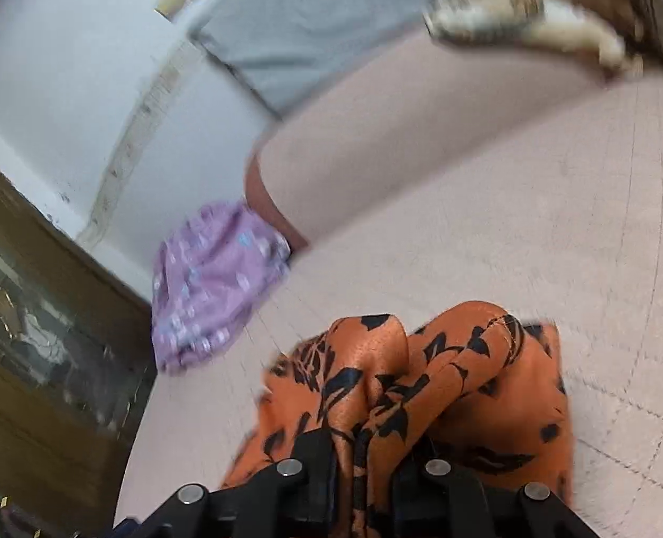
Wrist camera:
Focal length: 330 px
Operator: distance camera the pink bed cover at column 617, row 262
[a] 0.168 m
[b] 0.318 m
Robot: [a]
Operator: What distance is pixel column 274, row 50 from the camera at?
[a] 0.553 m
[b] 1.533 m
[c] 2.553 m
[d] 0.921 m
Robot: [a]
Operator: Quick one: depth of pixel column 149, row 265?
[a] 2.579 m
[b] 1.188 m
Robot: [b]
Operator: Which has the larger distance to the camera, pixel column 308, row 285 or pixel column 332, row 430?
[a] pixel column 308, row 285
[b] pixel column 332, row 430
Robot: [a]
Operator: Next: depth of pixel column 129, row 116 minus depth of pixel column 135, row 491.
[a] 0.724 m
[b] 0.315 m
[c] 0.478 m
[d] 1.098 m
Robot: [b]
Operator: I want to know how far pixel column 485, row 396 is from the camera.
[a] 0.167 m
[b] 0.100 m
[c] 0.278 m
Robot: [b]
